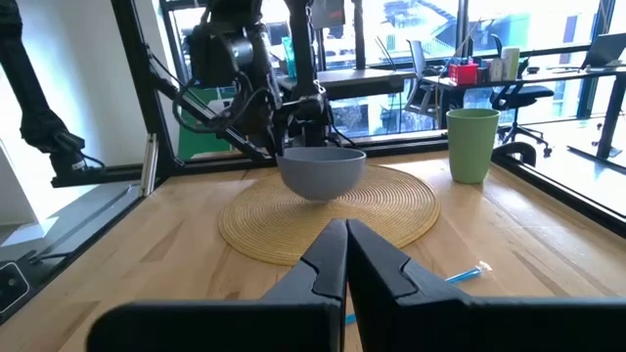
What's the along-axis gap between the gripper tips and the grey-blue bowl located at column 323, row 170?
0.338 m
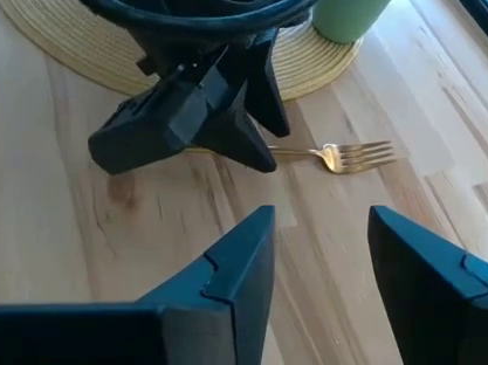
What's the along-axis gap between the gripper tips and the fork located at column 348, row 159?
0.200 m
